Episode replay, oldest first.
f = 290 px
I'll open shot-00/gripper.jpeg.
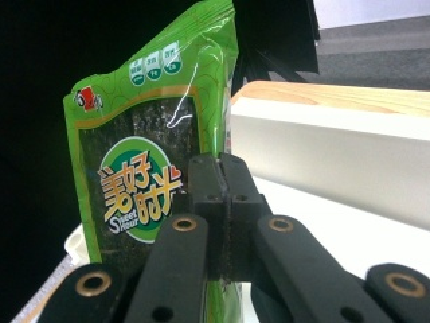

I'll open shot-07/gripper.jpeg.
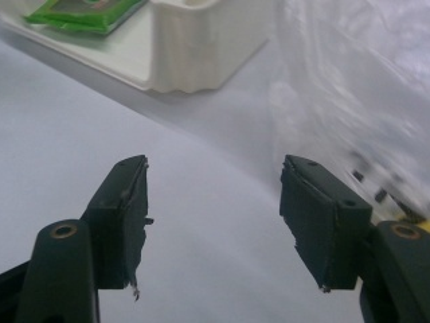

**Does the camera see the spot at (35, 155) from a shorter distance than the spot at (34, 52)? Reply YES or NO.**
YES

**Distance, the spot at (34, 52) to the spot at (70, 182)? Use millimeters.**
180

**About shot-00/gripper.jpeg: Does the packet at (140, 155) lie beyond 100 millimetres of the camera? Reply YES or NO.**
YES

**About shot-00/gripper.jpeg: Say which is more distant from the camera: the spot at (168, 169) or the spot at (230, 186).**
spot at (168, 169)

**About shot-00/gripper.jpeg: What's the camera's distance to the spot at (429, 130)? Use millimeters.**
296

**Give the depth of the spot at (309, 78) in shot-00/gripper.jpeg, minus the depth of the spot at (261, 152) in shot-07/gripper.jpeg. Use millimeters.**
1297

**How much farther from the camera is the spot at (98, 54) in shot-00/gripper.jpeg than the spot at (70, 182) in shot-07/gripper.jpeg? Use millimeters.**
802

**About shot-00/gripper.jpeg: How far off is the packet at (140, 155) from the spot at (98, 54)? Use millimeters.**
1005

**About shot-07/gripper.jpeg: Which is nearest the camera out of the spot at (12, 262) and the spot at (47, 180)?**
spot at (12, 262)

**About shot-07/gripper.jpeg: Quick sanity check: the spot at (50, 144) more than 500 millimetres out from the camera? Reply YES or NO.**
NO

